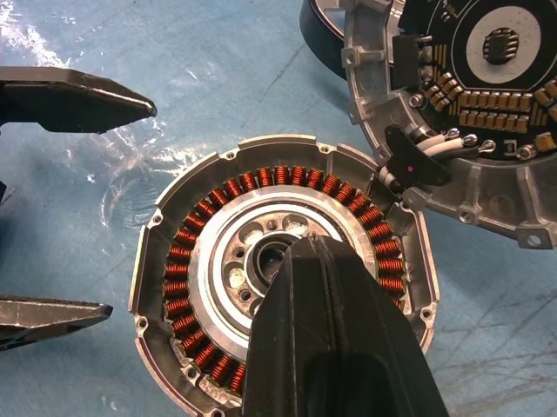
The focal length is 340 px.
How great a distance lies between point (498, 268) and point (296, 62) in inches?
5.49

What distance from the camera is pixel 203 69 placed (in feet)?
0.63

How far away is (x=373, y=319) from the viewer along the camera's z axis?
0.06m

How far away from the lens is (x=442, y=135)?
97 millimetres

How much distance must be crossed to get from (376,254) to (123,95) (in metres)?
0.11

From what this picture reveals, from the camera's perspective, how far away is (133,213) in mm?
156

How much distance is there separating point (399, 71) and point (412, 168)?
29 mm

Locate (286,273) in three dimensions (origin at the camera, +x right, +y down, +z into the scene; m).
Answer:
(0.003, 0.014, 0.077)

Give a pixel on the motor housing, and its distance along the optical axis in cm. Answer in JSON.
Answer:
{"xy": [217, 288], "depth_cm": 11.2}

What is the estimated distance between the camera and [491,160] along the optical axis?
0.294ft

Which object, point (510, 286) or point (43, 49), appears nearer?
point (510, 286)

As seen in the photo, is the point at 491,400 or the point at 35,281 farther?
the point at 35,281

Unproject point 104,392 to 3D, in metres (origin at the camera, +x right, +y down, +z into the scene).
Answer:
(-0.064, 0.068, 0.126)

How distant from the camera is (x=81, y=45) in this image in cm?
21.2

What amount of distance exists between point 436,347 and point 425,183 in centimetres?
6.2

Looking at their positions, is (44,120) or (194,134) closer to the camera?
(44,120)

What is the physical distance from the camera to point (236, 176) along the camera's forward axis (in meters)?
0.13

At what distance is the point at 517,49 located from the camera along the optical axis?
77 millimetres
